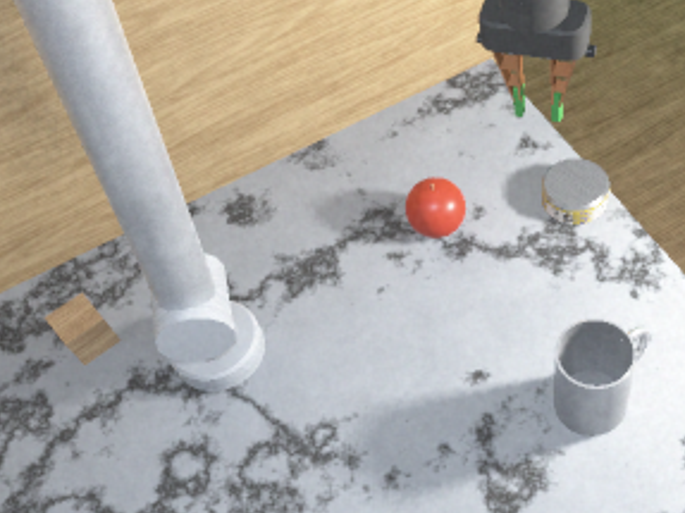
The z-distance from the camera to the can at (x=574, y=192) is 109.2 cm.
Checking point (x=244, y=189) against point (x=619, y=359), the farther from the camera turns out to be point (x=244, y=189).
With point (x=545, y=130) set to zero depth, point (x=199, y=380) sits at -16.2 cm.
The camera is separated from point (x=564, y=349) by 91.6 cm.
